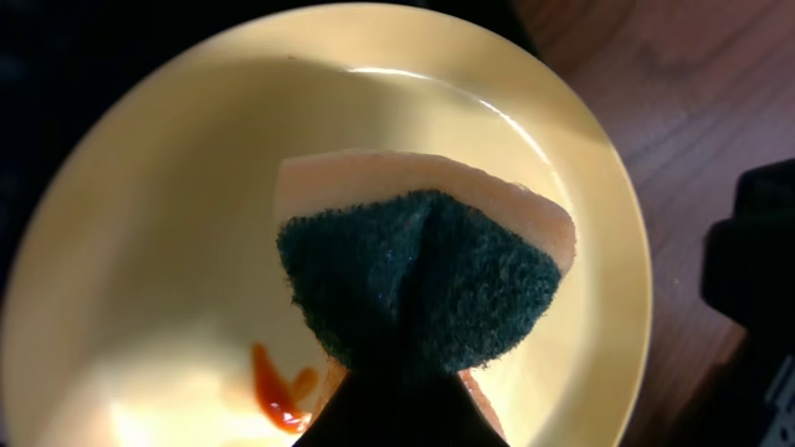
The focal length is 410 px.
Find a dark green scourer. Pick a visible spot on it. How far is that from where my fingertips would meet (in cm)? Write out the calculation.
Where the fingertips would meet: pixel (396, 366), depth ≈ 9.5 cm
Dark green scourer: pixel (424, 286), depth ≈ 7.4 cm
Forward = object depth - fingertip depth = 7.4 - 9.5 = -2.1 cm
Right of the fingertips ≈ 0.5 cm
Down from the fingertips ≈ -2.2 cm
Distance = √(forward² + right² + down²) = √((-2.1)² + 0.5² + (-2.2)²) = 3.1 cm
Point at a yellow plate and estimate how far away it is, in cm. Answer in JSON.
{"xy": [147, 292], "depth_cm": 11.5}
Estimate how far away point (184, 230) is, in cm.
11.9
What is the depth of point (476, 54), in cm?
13.2
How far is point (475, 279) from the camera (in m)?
0.07
